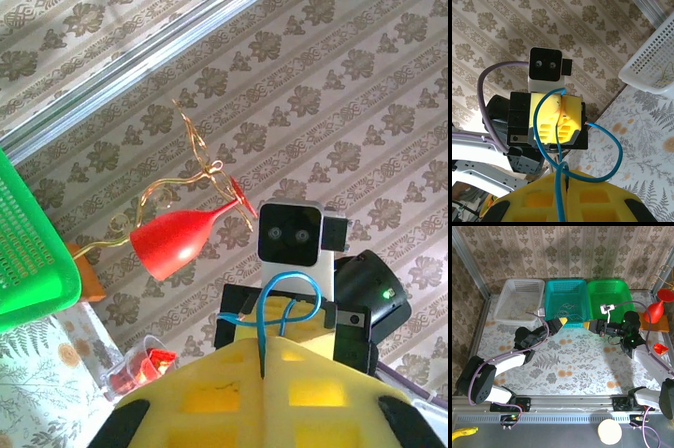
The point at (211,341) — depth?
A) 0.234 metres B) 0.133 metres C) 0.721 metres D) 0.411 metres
C
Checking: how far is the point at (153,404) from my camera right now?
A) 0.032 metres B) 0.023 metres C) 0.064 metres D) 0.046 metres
C
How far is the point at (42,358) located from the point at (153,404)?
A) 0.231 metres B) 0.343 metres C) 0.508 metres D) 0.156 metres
C
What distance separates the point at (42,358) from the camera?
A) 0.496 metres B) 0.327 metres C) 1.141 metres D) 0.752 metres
A
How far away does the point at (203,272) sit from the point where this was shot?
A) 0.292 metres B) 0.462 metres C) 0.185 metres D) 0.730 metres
D
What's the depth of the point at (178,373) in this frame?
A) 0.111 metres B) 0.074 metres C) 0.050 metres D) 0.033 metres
B
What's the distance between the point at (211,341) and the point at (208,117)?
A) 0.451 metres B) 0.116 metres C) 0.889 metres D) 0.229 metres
A
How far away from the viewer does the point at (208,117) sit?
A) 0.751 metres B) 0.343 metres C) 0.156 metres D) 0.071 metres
A
